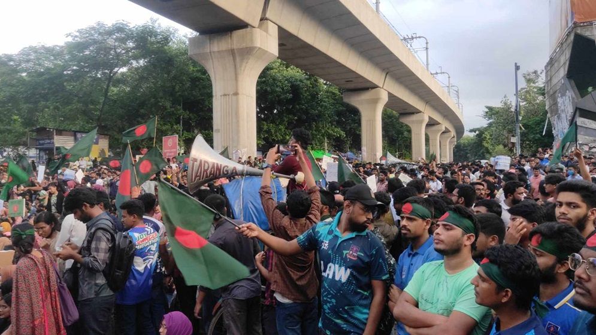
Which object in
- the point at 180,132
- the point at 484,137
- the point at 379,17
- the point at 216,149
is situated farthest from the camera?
the point at 484,137

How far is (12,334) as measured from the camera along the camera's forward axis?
10.8 feet

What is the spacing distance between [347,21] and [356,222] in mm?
15438

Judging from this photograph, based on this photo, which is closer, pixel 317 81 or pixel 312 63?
pixel 312 63

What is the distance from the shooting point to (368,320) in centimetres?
285

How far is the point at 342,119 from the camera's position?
3994 centimetres

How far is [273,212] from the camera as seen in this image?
389cm

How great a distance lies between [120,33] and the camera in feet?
91.1

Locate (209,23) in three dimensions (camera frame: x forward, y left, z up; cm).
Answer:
(1398, 277, 450)

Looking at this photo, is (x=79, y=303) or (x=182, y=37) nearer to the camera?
(x=79, y=303)

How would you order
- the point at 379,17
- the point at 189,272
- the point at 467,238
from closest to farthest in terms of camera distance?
the point at 467,238 < the point at 189,272 < the point at 379,17

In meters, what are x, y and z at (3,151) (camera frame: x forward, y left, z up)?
(30.95, 20.39, 1.14)

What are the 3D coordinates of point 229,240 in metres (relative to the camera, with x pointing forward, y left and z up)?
(3.99, 0.61, -0.65)

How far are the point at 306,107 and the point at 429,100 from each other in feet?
35.3

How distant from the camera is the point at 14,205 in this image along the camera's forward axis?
7840 mm

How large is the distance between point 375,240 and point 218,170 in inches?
78.5

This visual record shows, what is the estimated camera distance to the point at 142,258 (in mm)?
4207

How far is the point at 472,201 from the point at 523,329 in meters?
3.09

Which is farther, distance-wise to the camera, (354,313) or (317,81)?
(317,81)

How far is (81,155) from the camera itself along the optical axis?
929 cm

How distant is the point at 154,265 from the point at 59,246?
89cm

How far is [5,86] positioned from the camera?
29641 mm

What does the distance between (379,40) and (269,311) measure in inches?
680
